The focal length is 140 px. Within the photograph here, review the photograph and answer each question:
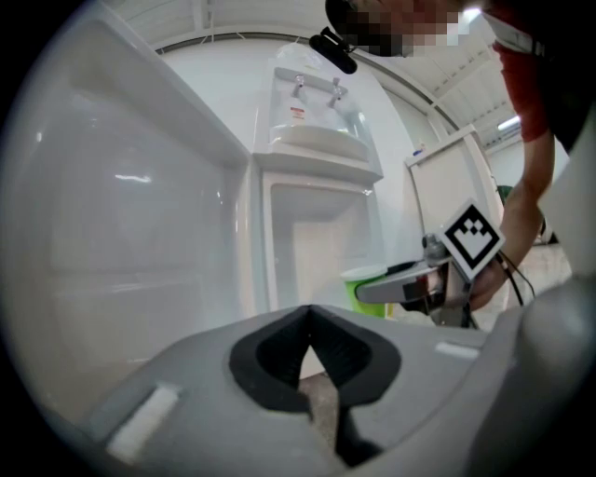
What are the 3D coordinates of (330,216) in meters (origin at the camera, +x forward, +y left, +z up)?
(0.462, -0.089, 0.064)

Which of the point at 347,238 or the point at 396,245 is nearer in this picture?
the point at 347,238

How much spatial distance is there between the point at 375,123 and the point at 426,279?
4.024 feet

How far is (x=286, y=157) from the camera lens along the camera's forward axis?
22.8cm

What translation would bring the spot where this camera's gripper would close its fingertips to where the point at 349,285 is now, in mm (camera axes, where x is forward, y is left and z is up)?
(76, -57, -17)

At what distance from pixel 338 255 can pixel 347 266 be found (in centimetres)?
5.3

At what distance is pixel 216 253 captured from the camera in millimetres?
158

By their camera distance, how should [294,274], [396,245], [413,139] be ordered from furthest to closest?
[413,139], [396,245], [294,274]

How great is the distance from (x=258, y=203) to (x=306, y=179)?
11.5 cm

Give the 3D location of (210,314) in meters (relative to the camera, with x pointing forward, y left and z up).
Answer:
(0.135, 0.109, -0.093)

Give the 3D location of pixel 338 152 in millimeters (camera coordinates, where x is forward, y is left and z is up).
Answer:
(249, -69, 165)

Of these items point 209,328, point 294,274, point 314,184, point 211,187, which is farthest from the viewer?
point 294,274

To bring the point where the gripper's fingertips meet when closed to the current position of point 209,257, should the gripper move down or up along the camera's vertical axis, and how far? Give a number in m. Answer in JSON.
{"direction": "up", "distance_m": 0.027}

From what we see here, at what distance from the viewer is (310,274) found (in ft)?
1.379

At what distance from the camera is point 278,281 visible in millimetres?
378

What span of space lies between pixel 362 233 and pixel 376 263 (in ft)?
0.277

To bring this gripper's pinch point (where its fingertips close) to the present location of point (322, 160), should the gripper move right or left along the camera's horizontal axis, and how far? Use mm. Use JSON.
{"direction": "right", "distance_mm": 28}

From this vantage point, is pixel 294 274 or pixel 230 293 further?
pixel 294 274

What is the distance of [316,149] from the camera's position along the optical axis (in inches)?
9.32

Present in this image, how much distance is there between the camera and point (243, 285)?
17.4 centimetres

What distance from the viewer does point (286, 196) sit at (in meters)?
0.306

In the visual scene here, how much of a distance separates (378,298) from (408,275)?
0.149 feet

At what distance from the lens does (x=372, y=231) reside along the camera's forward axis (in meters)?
0.317

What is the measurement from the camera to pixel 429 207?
2.326ft

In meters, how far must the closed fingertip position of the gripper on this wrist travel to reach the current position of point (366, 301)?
0.093

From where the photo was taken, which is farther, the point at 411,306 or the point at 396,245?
the point at 396,245

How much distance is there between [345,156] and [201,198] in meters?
0.266
